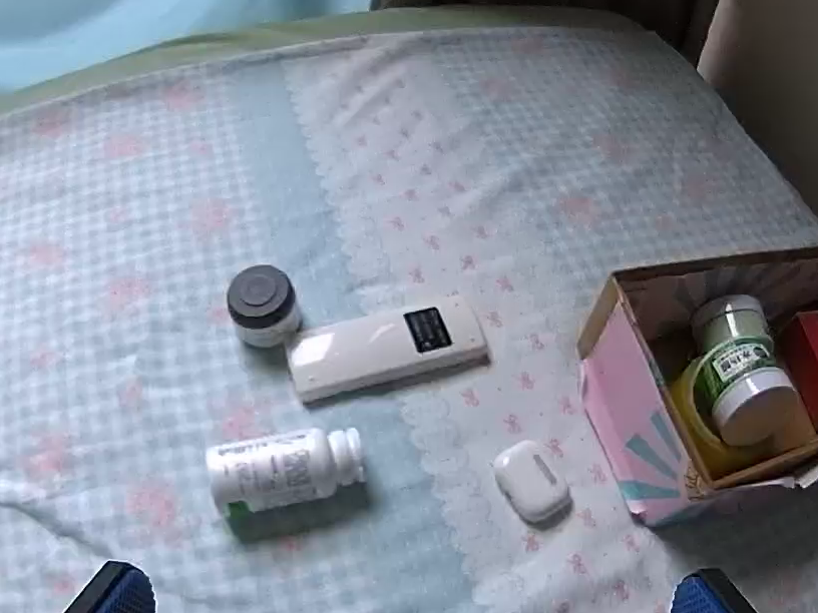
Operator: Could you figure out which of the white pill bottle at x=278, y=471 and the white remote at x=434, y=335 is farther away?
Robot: Of the white pill bottle at x=278, y=471 and the white remote at x=434, y=335, the one sitting further away is the white remote.
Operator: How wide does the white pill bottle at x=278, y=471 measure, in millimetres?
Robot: Width-wise, the white pill bottle at x=278, y=471 comes in at 48 millimetres.
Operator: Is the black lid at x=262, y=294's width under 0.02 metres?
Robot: No.
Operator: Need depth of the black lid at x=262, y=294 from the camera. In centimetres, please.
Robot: The black lid at x=262, y=294 is at a depth of 45.5 centimetres.
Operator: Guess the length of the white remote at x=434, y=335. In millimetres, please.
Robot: The maximum extent of the white remote at x=434, y=335 is roughly 154 millimetres.
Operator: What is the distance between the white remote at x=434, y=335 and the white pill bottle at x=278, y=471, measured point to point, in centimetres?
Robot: distance from the white remote at x=434, y=335 to the white pill bottle at x=278, y=471 is roughly 16.8 centimetres
